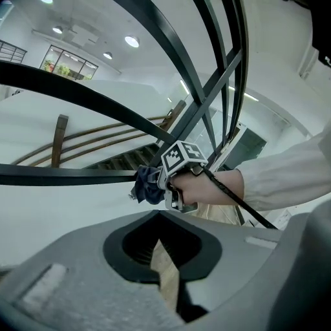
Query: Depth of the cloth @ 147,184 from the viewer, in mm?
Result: 324
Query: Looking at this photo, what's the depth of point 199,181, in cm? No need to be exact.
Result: 20
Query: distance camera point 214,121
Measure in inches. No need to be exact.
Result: 137
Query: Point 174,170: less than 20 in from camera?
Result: Yep.
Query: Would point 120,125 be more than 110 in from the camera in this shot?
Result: Nope.
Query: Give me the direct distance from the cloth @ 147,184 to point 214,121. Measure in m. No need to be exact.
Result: 4.14
